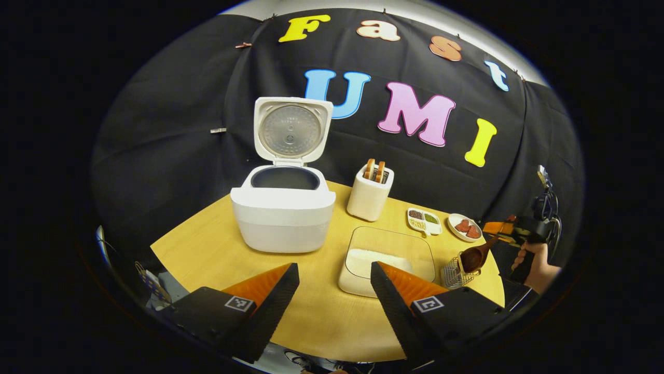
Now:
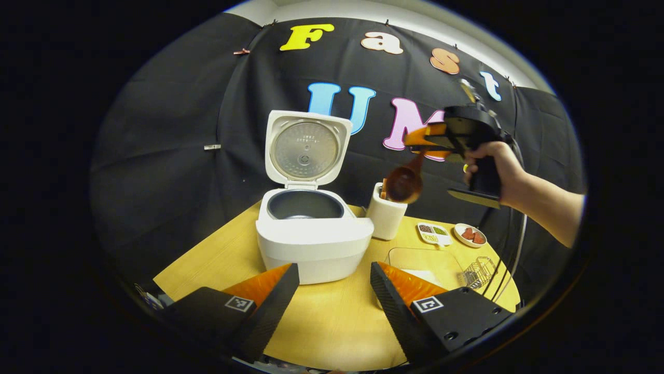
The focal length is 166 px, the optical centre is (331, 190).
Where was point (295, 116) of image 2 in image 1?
[279, 101]
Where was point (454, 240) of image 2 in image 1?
[445, 230]
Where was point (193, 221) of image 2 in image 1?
[198, 198]
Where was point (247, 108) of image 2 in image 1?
[250, 95]
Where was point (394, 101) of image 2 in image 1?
[389, 85]
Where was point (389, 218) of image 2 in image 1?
[371, 198]
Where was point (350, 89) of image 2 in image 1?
[345, 74]
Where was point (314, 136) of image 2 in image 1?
[297, 118]
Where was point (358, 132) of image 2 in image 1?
[352, 114]
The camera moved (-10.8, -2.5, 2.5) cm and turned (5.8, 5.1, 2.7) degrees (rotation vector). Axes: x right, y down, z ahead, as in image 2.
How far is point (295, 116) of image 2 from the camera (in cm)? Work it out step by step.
Match in image 1: (279, 101)
Lens distortion: too large to triangulate
Depth ≈ 39.0 cm
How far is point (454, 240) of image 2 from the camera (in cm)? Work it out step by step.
Match in image 1: (445, 230)
Lens distortion: too large to triangulate
Depth ≈ 57.1 cm
